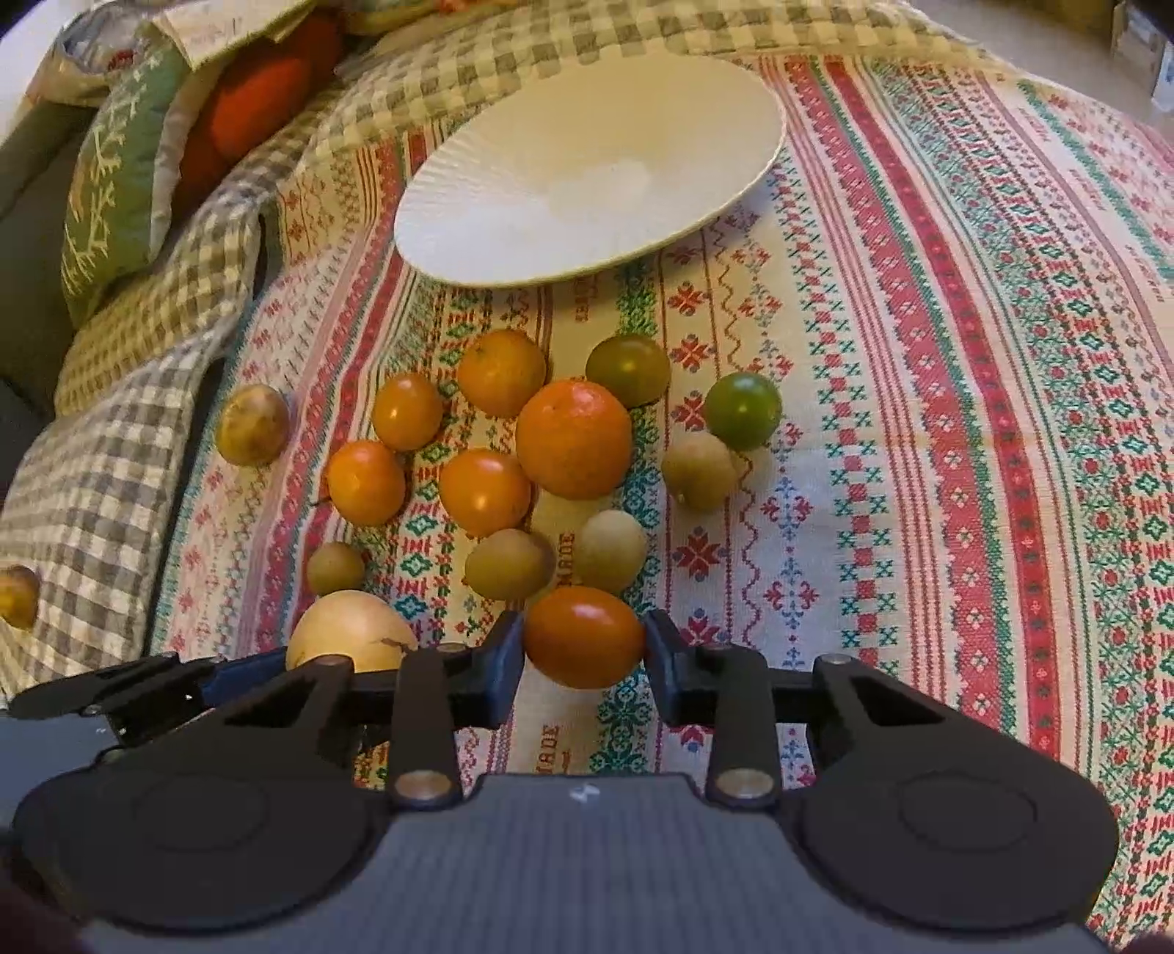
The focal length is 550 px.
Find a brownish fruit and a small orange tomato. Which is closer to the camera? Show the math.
Brownish fruit: at (254, 419), depth ≈ 26.8 cm
Small orange tomato: at (409, 405), depth ≈ 23.1 cm
Comparison: 23.1 < 26.8
Answer: small orange tomato
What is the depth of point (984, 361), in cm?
17.5
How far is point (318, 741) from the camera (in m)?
0.062
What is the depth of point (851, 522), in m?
0.171
